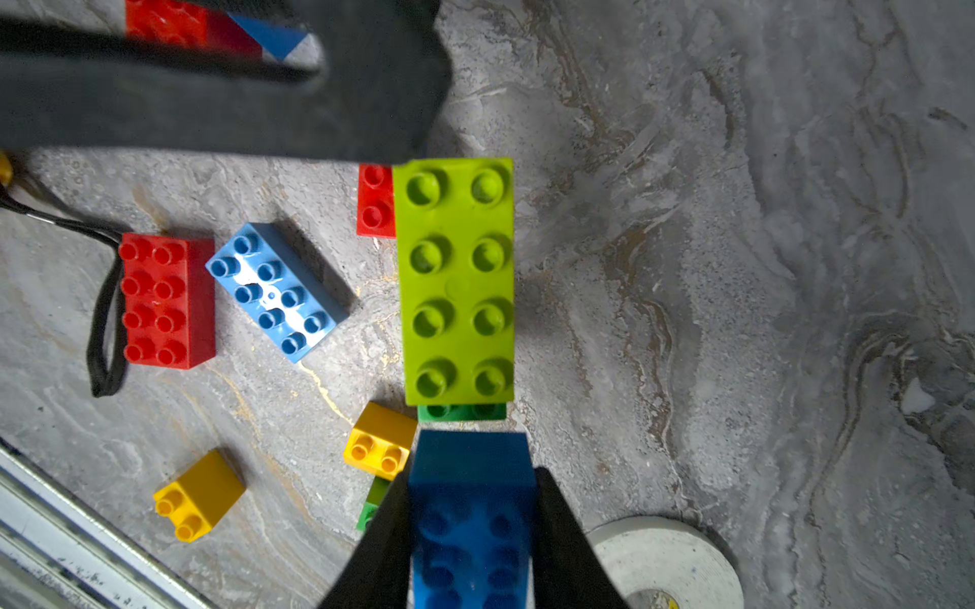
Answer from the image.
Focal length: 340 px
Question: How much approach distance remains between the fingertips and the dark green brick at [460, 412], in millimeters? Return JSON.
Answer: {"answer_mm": 20}

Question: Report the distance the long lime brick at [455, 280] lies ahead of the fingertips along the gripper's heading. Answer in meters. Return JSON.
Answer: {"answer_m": 0.023}

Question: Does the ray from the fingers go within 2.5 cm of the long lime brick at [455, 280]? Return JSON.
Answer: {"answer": false}

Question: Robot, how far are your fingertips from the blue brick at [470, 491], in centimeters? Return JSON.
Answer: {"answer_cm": 1.5}

